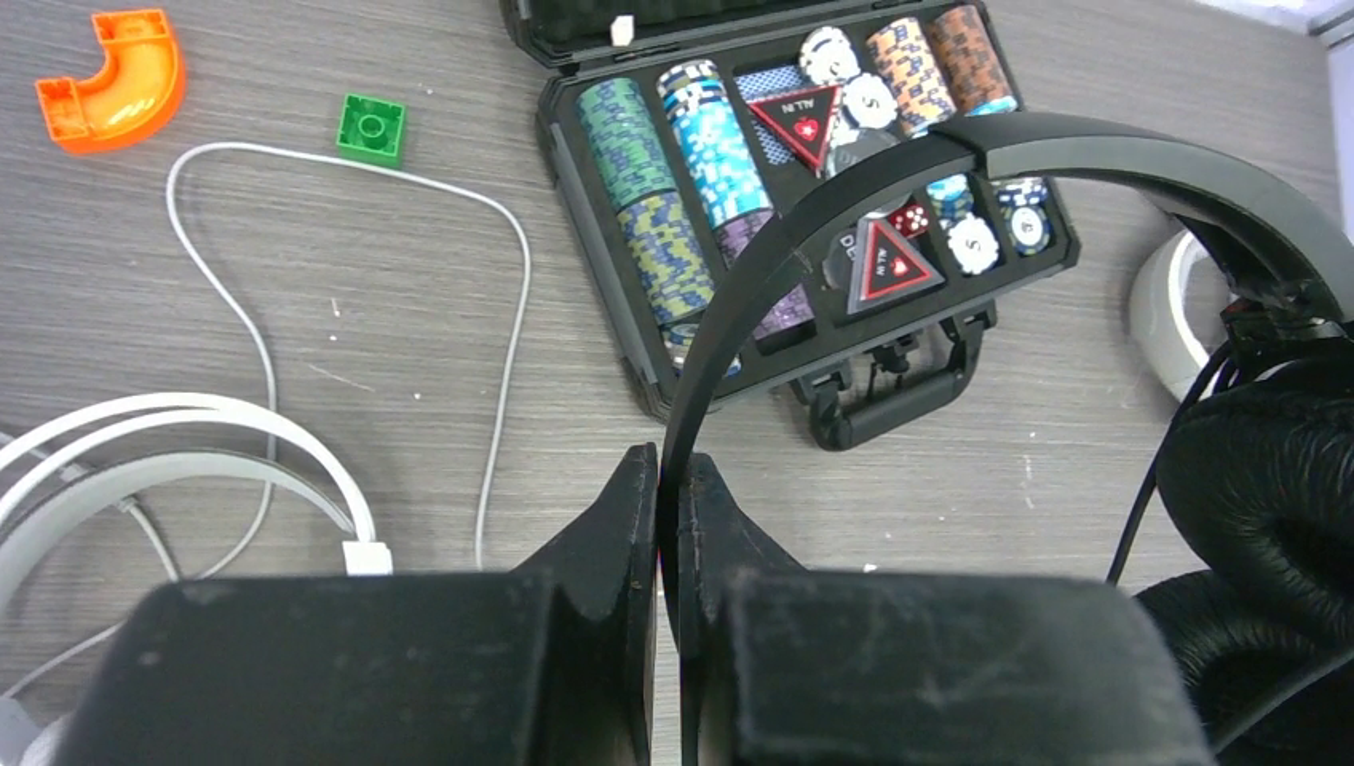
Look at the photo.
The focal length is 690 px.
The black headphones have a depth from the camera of 97 mm.
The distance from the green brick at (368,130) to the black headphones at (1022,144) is 388 mm.
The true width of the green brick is 37 mm.
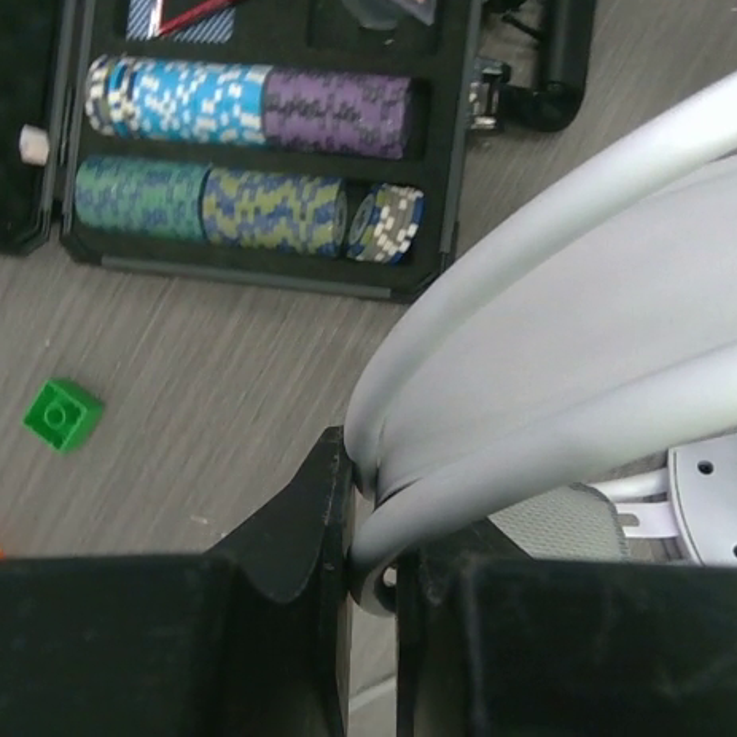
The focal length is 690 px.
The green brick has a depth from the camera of 404 mm.
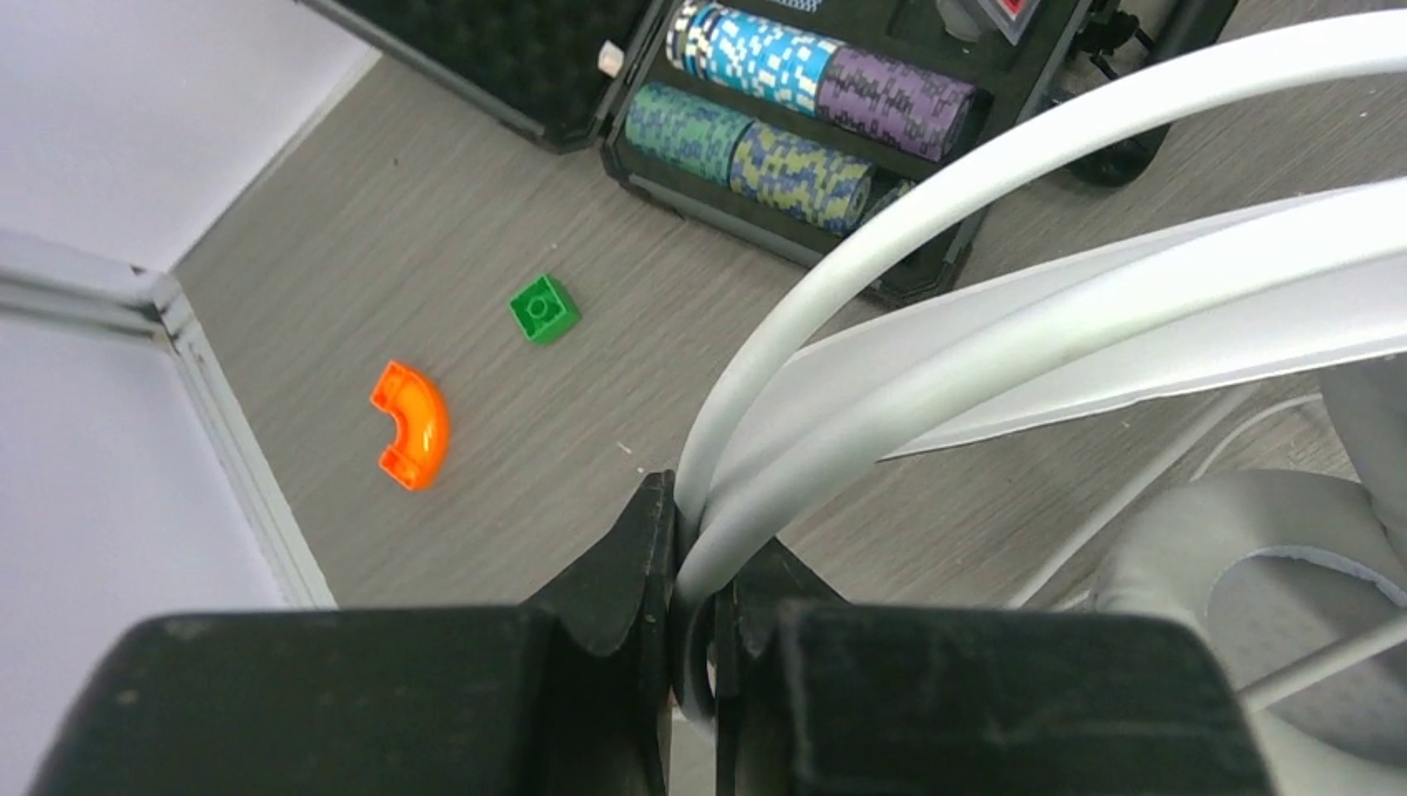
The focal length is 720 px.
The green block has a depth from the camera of 457 mm.
